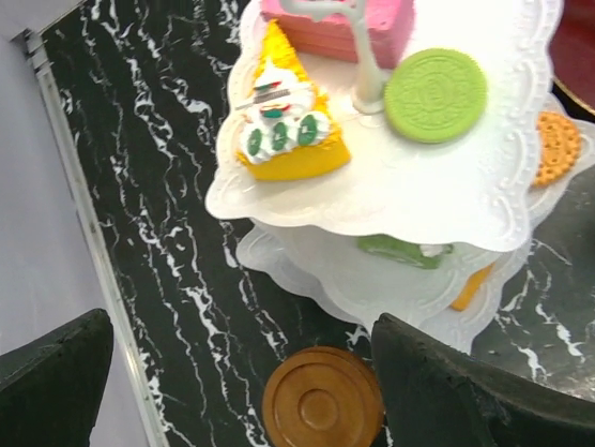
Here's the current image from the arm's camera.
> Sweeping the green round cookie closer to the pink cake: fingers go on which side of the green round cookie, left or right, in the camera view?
Right.
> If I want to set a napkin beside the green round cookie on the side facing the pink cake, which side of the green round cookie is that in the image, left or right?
Left.
